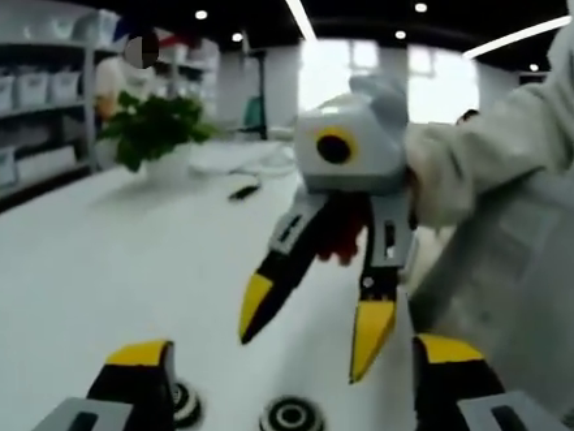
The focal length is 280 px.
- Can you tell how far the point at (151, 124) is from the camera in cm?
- That's 66.4 cm.
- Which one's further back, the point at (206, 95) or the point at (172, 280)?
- I think the point at (206, 95).
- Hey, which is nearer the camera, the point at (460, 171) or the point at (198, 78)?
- the point at (460, 171)
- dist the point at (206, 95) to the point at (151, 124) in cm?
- Looks like 399.7 cm.
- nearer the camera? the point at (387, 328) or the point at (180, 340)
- Pretty sure it's the point at (387, 328).
